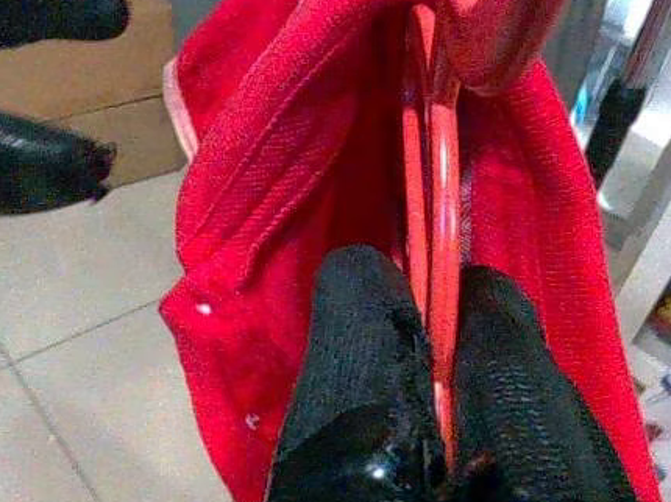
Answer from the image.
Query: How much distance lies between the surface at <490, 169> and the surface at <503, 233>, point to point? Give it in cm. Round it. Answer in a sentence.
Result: The segment joining the surface at <490, 169> and the surface at <503, 233> has a length of 1 centimetre.
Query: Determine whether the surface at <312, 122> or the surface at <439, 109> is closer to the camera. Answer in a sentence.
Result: From the camera's viewpoint, the closer of the surface at <312, 122> and the surface at <439, 109> is the surface at <439, 109>.
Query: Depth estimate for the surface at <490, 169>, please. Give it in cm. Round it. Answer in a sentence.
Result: The depth of the surface at <490, 169> is 10 centimetres.
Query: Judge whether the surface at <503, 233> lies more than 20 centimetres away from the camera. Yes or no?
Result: no
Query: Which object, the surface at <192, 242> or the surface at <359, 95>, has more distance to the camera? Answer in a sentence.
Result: Checking the surface at <192, 242> against the surface at <359, 95>, the farther from the camera turns out to be the surface at <192, 242>.
